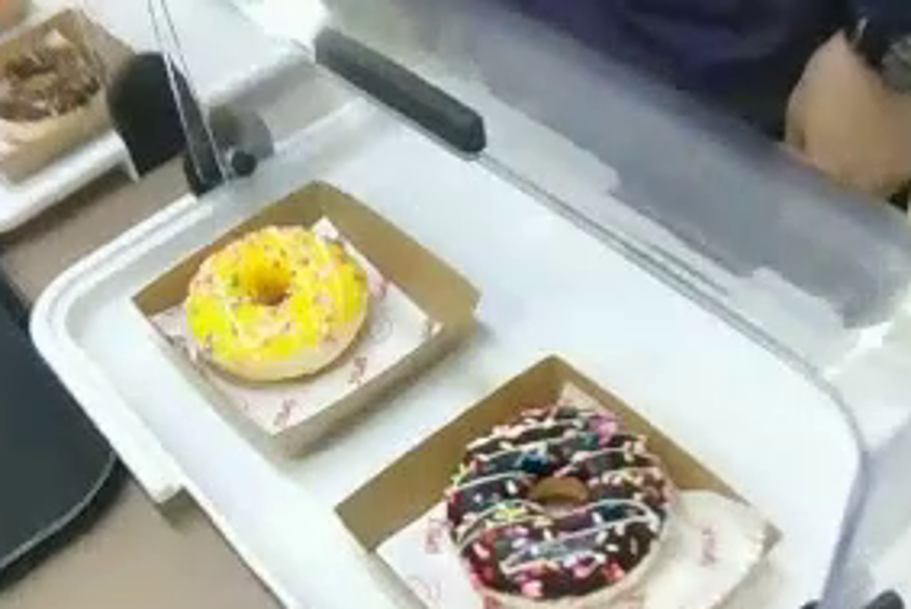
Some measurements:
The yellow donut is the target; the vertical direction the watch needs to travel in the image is down.
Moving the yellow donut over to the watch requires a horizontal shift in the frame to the right.
